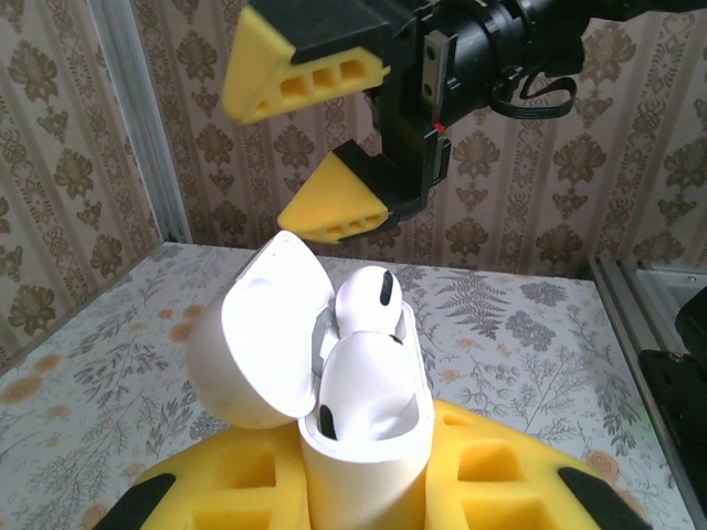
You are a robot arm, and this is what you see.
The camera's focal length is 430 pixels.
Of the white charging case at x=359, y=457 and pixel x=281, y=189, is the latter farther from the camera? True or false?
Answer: true
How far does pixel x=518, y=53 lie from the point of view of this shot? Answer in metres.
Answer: approx. 0.220 metres
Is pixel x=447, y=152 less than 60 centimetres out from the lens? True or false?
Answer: true
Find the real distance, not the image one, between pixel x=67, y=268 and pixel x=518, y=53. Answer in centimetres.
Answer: approx. 65.2 centimetres
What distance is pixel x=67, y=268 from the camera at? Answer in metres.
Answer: approx. 0.618 metres
